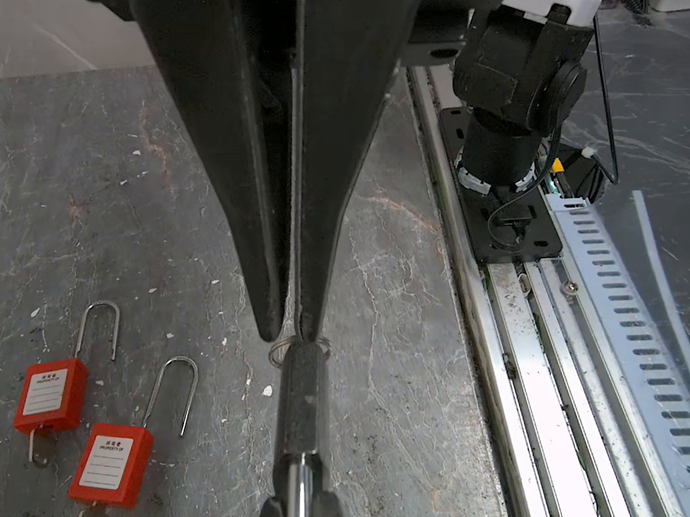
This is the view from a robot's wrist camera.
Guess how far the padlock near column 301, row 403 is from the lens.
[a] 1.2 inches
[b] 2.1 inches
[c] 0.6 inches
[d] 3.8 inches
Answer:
[d] 3.8 inches
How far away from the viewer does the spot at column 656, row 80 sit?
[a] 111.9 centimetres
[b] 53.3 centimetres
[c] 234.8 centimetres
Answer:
[b] 53.3 centimetres
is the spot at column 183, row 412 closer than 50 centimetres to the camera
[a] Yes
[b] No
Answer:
[a] Yes
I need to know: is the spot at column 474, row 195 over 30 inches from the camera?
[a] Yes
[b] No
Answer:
[b] No
